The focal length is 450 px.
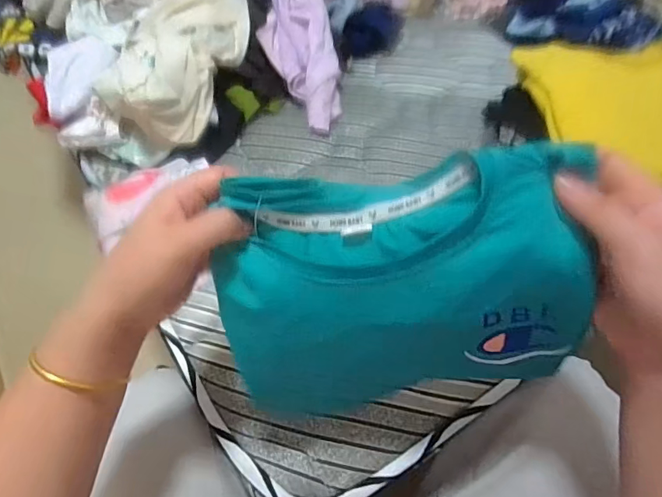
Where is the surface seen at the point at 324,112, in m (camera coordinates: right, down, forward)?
(-0.009, -0.187, 0.608)

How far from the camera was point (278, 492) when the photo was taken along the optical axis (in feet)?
1.391

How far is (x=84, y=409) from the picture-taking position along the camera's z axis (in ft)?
0.990

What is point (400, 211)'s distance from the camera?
0.947ft

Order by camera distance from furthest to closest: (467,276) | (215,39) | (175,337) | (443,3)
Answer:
(443,3) → (215,39) → (175,337) → (467,276)

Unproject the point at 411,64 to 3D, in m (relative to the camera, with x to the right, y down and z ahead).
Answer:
(0.128, -0.293, 0.707)

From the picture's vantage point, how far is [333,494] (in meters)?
0.425

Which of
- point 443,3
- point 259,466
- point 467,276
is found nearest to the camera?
point 467,276

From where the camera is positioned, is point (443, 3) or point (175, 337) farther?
point (443, 3)

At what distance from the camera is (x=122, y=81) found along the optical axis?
1.776ft

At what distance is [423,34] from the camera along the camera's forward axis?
74.7 centimetres

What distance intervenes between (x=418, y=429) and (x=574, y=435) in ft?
0.511

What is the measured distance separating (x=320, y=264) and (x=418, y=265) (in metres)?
0.064

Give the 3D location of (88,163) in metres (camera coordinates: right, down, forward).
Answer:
(-0.336, -0.118, 0.609)

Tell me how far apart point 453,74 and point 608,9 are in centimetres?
29.3

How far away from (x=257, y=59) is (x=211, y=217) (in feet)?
1.432

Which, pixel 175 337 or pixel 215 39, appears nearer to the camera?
pixel 175 337

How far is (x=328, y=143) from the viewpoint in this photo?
614 millimetres

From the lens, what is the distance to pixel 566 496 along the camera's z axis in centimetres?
42.8

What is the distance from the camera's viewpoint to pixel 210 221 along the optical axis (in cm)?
29.2

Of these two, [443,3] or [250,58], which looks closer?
[250,58]

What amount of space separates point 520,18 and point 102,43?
2.145 feet

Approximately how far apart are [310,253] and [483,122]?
43.6 cm
